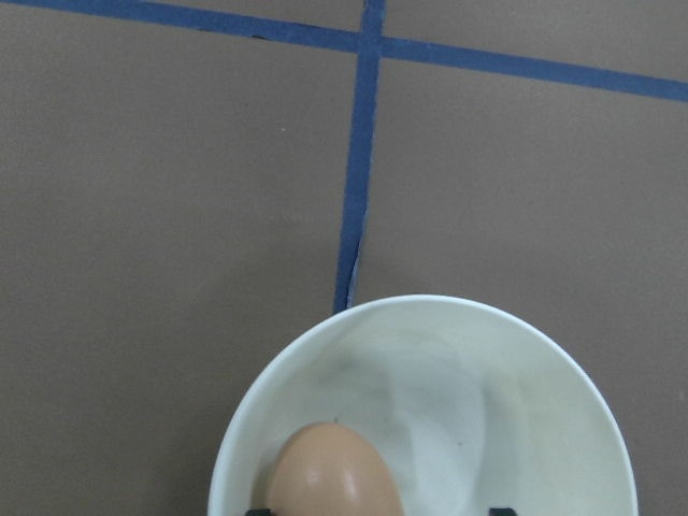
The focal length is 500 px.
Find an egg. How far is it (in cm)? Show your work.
Position in the image: (330, 472)
Opposite edges: (273, 469), (387, 469)
Span in pixels = 387 − 273 = 114 px
Physical span ≈ 3.8 cm
Distance = focal length × physical span ÷ span in pixels = 500 × 3.8 ÷ 114 = 16.7 cm
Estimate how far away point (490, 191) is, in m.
0.211
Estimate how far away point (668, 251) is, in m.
0.215
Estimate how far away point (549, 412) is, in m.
0.180
